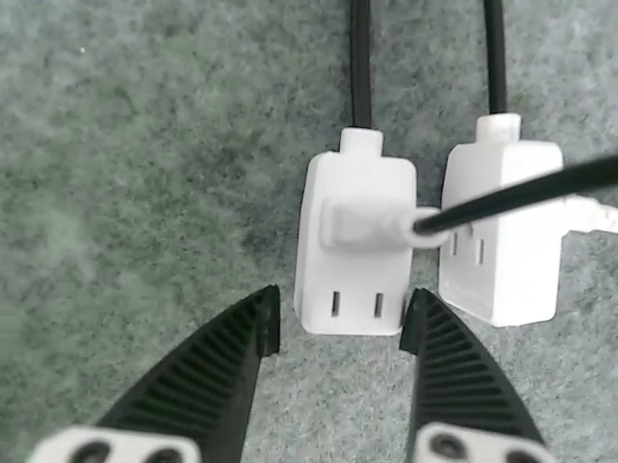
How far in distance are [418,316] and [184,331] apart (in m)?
0.072

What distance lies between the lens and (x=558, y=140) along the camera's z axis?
143 mm

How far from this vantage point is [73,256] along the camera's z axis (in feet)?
0.414

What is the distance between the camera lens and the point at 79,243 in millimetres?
126

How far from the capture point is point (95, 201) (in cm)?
12.4

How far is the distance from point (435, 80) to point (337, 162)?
0.142 ft

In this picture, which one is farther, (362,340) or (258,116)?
(362,340)

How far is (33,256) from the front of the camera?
12.4cm

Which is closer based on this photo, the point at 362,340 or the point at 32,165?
the point at 32,165

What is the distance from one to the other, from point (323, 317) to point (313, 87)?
0.219 ft

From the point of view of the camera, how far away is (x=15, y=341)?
0.129 m

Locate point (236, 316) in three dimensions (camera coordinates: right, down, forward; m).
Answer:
(-0.021, 0.022, 0.110)

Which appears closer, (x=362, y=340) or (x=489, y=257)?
(x=489, y=257)

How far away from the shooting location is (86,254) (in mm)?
127

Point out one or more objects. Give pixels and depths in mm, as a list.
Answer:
- plug [366,220]: 117 mm

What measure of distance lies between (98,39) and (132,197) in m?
0.043

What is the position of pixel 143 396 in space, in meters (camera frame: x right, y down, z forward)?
(-0.034, 0.032, 0.085)

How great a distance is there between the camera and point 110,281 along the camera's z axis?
129 millimetres
